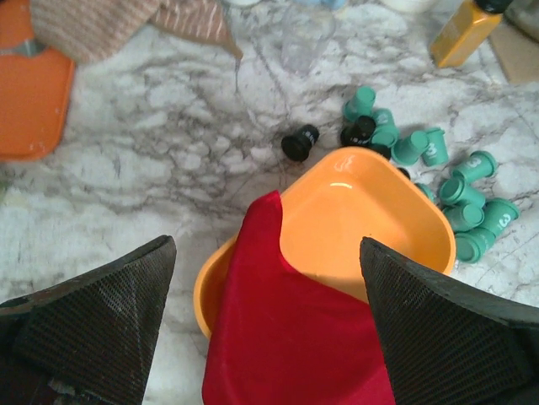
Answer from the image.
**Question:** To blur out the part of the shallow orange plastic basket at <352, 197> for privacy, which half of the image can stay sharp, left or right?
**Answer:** Left

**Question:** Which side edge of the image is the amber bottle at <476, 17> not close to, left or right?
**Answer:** Left

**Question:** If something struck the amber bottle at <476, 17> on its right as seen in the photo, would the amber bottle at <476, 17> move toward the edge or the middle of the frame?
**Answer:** The middle

